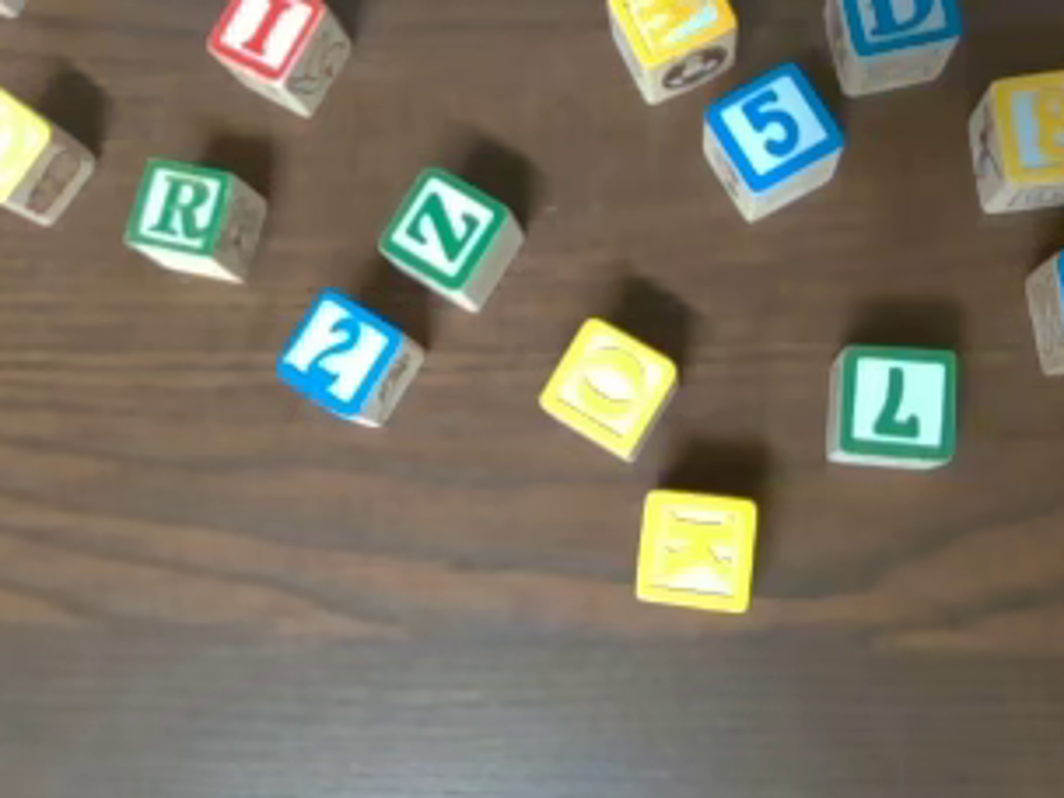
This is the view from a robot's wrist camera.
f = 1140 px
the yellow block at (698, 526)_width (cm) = 2.9
